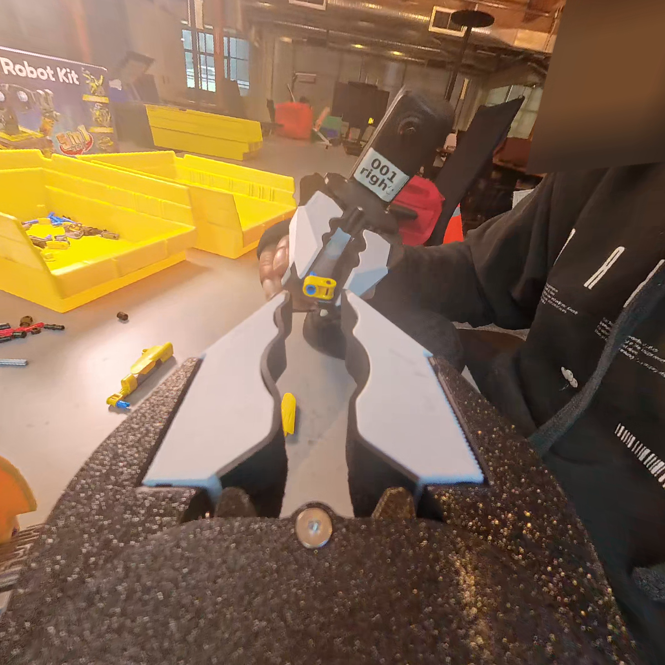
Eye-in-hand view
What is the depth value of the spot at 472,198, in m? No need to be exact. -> Approximately 3.21m.
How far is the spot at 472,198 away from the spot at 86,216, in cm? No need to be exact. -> Approximately 346cm.
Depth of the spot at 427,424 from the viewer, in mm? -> Approximately 76mm.
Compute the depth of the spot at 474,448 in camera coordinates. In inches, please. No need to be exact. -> Approximately 3in.
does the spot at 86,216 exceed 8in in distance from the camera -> Yes.
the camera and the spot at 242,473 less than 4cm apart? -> No.
